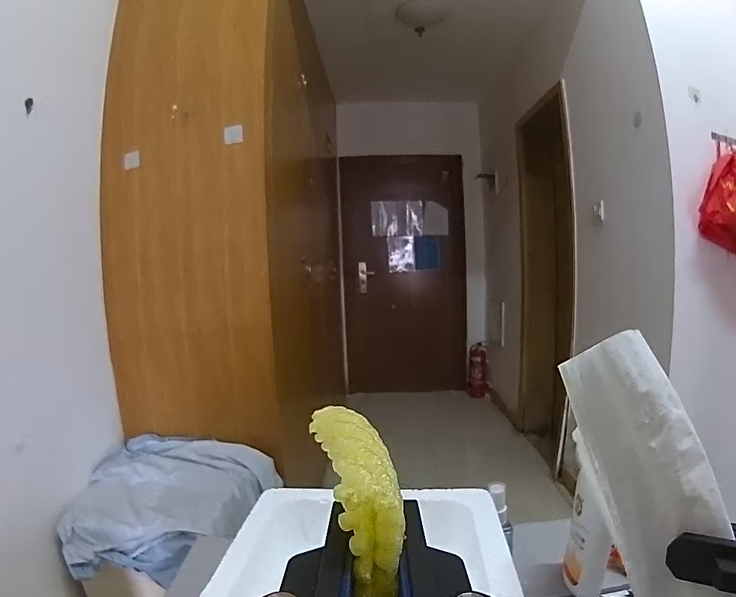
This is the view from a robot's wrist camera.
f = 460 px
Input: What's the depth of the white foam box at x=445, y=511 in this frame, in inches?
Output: 12.3 in, roughly.
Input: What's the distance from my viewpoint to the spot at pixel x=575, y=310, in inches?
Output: It's 80.8 in away.
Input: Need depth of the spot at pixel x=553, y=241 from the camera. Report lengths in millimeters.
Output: About 2721 mm from the camera.
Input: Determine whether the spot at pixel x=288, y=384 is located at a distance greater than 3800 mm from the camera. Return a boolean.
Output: false
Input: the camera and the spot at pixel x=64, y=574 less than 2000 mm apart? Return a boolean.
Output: true
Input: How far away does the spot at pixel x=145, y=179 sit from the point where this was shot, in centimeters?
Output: 136.8 cm.
